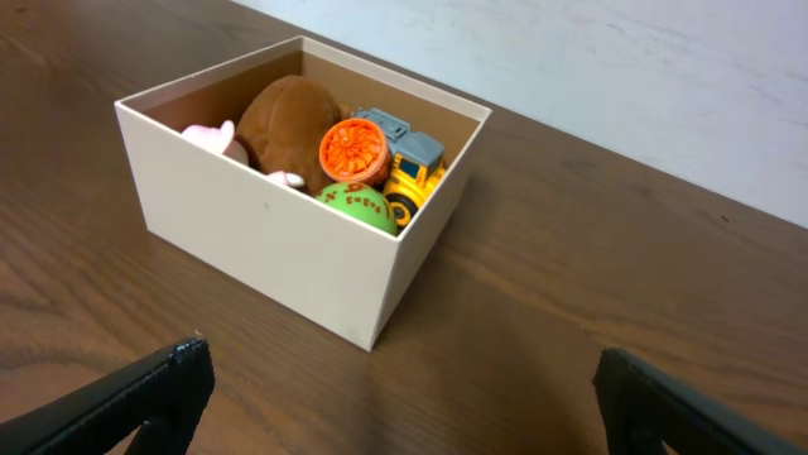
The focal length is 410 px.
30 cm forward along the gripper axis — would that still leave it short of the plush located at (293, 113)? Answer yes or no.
No.
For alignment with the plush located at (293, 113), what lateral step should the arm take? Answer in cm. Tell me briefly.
Maybe 8.1 cm left.
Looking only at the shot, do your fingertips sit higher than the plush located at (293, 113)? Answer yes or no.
No.
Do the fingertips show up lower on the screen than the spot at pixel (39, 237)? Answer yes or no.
Yes.
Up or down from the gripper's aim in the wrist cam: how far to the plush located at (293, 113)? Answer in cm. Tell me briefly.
Estimate: 2.1 cm up.
